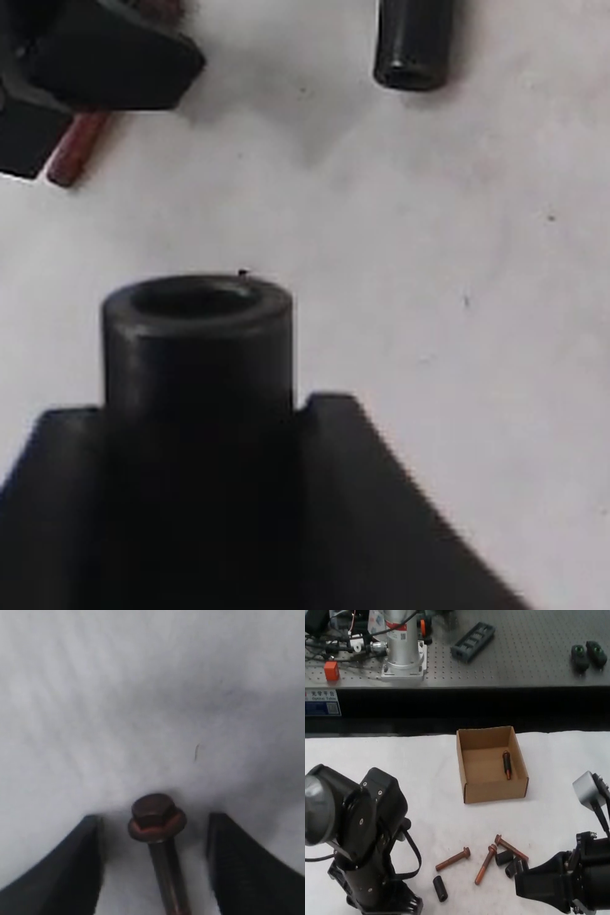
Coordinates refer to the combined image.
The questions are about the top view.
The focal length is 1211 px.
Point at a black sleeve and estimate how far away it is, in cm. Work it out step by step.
Position in the image: (195, 512)
Edge pixels: (111, 485), (298, 480)
Size in pixels = sqrt((298 - 111)^2 + (485 - 480)^2) = 187 px
Physical size ≈ 1.7 cm
Distance from the camera = focal length * physical size / size in pixels = 1211 * 1.7 / 187 = 11.0 cm
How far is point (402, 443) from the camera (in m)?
0.26
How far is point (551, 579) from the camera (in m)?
0.23
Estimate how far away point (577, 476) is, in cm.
22.9
